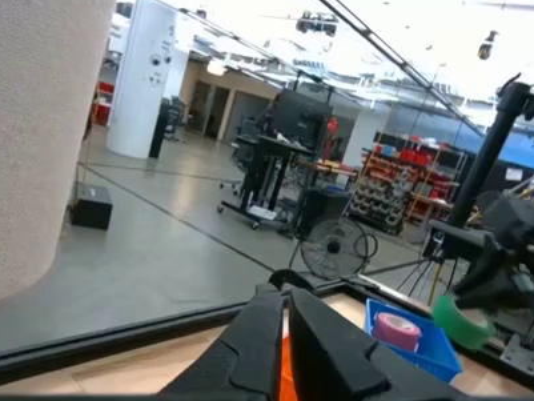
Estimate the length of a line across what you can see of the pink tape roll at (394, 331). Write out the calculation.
Real size ≈ 5.9 cm
Edge pixels: (375, 323), (418, 339)
Size in the image = √((418 − 375)² + (339 − 323)²) = 46 px
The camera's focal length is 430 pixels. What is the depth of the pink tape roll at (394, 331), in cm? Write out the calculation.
Distance from the camera = focal length × real size ÷ size in the image = 430 × 5.9 ÷ 46 = 55.2 cm
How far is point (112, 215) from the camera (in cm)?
305.5
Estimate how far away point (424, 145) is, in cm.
410.0
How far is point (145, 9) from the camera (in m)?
3.934
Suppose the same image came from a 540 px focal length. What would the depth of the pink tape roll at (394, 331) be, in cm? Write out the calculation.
Distance from the camera = focal length × real size ÷ size in the image = 540 × 5.9 ÷ 46 = 69.3 cm
